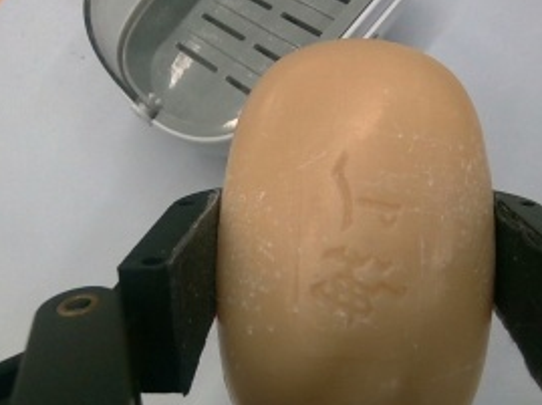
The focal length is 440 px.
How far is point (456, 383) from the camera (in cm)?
8.1
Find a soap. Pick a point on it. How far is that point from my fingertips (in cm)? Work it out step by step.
Where the fingertips would meet: pixel (343, 213), depth ≈ 10.8 cm
Soap: pixel (355, 230), depth ≈ 7.6 cm
Forward = object depth - fingertip depth = 7.6 - 10.8 = -3.2 cm
Right of the fingertips ≈ 0.1 cm
Down from the fingertips ≈ 0.4 cm
Distance = √(forward² + right² + down²) = √((-3.2)² + 0.1² + 0.4²) = 3.2 cm
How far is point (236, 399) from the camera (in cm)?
8.6
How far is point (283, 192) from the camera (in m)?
0.08
